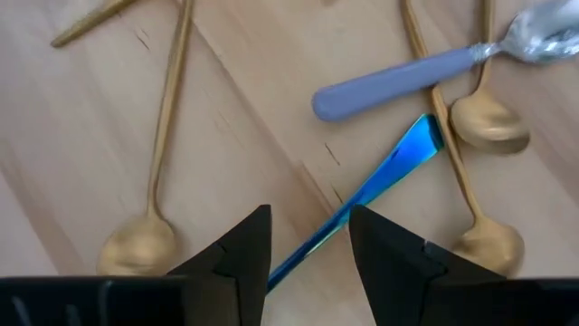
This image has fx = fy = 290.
If you cut the photo in half but wanted to keep the gold spoon at (491,244), which half would you throw away, right or left?

Left

If the photo were flipped upside down, which of the blue handle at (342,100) or the gold spoon at (491,244) would end up nearer the top edge?

The gold spoon

Suppose the gold spoon at (491,244) is pushed on its left side, camera view. Does it slide toward the blue handle?

No

If a vertical crop line were drawn between the silver spoon at (539,41) and the blue handle, which side, left or right, should you keep to retain the blue handle?

Left

From the camera's perspective, should a hand pushing the teal-handled iridescent spoon at (421,144) sideways toward the gripper start on its right or left side?

Right

In a mirrored, selfie-style preview of this shot, which way from the silver spoon at (539,41) is the teal-handled iridescent spoon at (421,144): right or left?

Right

